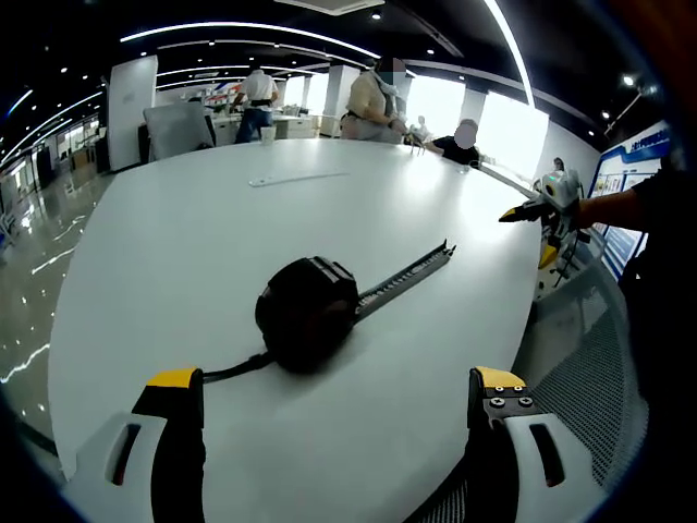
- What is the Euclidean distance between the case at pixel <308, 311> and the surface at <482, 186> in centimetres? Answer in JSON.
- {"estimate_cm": 129}
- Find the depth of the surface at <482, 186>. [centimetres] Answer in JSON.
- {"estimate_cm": 106}
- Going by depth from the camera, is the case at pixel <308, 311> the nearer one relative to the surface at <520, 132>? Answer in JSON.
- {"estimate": true}
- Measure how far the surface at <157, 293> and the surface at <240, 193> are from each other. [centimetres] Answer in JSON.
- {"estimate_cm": 31}
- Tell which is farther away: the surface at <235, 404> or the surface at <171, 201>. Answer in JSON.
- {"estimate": "surface at <171, 201>"}
